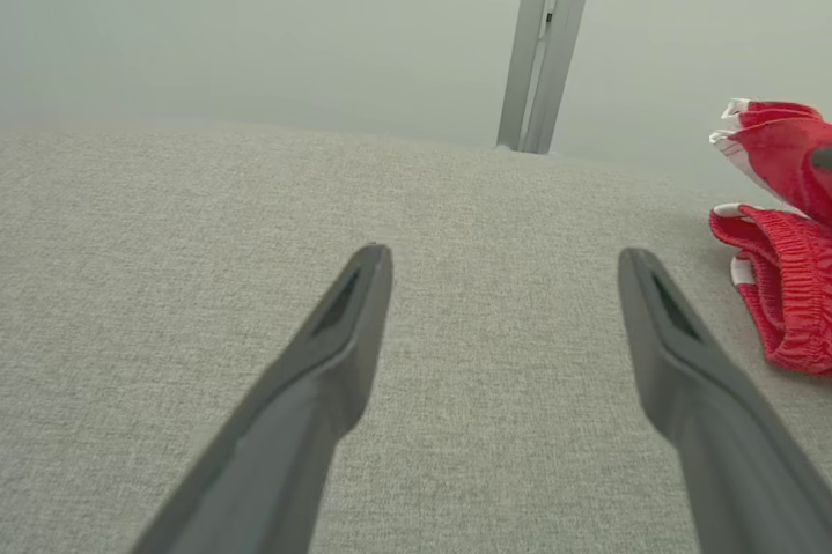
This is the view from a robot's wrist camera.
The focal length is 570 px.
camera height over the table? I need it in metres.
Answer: 0.205 metres
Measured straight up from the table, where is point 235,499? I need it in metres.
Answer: 0.144 metres
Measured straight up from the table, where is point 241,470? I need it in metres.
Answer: 0.144 metres
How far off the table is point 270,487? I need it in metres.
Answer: 0.143 metres
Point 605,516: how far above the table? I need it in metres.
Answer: 0.000 metres
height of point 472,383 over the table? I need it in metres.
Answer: 0.000 metres
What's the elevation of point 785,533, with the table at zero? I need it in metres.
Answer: 0.149 metres
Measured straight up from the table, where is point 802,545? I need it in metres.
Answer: 0.150 metres
